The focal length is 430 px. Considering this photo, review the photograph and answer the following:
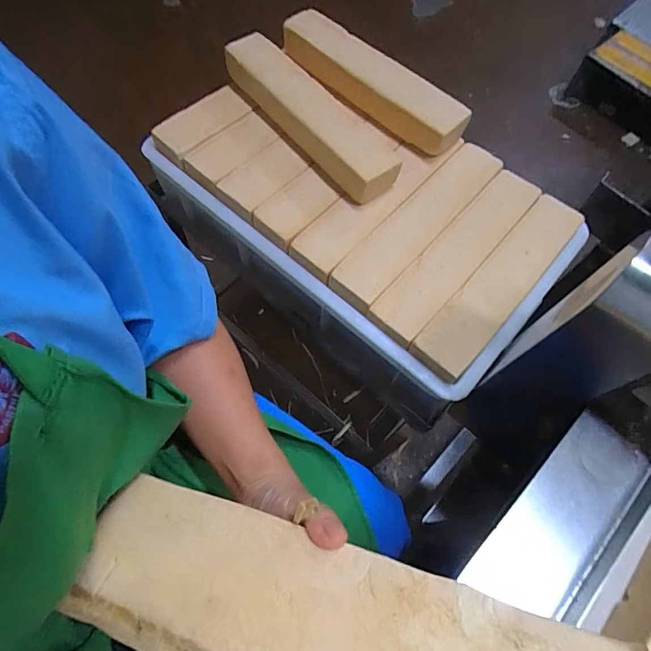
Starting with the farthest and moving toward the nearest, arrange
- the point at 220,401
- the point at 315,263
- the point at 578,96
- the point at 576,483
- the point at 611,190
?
the point at 578,96 > the point at 611,190 > the point at 315,263 > the point at 576,483 > the point at 220,401

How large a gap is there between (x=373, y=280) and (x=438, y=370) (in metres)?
0.152

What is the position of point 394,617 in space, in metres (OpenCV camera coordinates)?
(0.038, 0.163, 0.240)

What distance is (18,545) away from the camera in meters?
0.206

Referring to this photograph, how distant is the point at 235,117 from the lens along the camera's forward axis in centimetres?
73.0

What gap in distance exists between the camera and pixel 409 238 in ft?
2.136

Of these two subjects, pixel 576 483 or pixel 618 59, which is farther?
pixel 618 59

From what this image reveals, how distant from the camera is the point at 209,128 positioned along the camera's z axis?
0.713 meters

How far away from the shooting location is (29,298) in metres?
0.221

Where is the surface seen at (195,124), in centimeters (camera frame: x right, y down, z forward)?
(-21.5, -33.2, 71.2)

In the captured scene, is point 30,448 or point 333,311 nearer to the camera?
point 30,448

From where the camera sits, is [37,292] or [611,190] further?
[611,190]

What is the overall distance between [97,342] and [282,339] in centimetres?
113.2

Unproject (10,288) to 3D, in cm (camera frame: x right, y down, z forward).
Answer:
(-15.6, -1.8, 21.3)

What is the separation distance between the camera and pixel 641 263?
35.2 centimetres

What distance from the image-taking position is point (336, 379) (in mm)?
1347

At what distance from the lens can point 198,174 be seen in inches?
26.71

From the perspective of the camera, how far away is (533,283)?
629mm

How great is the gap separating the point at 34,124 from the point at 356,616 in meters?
0.305

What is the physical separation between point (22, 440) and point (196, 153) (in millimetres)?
580

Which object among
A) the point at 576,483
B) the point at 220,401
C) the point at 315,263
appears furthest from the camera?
the point at 315,263

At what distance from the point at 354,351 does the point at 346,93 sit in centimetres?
75.8

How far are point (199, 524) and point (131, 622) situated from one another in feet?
0.207
